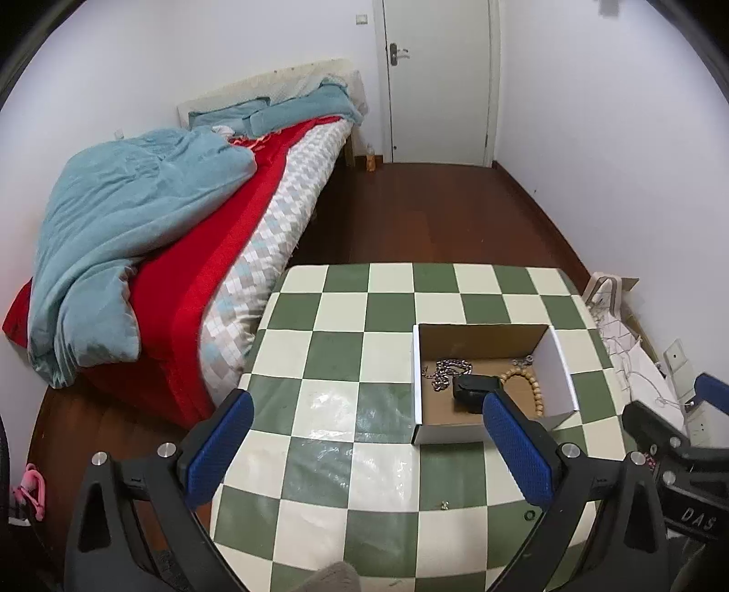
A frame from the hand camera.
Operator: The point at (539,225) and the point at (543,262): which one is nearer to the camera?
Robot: point at (543,262)
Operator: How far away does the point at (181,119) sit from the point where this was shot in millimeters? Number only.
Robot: 1618
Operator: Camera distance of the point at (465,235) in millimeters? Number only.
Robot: 1328
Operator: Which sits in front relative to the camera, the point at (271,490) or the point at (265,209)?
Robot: point at (271,490)
